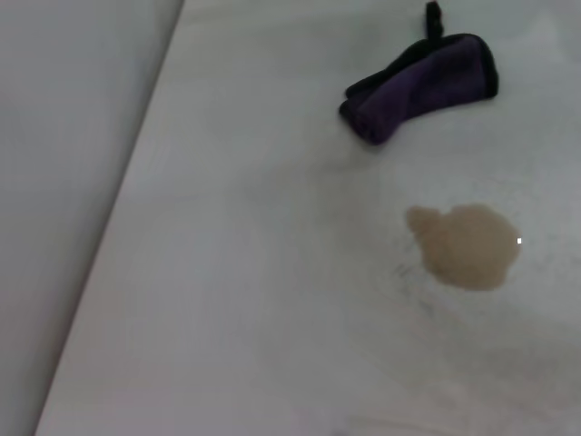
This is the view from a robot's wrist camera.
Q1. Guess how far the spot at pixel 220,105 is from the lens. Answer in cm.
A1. approximately 54.1 cm

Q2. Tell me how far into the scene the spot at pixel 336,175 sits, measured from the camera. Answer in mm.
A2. approximately 453 mm

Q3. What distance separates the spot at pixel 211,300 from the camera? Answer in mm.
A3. approximately 422 mm

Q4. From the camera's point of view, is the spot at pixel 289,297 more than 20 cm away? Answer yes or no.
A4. yes

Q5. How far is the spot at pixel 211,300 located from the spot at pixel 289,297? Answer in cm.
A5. approximately 6.1 cm

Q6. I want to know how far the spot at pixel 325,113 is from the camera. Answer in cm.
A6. approximately 49.5 cm

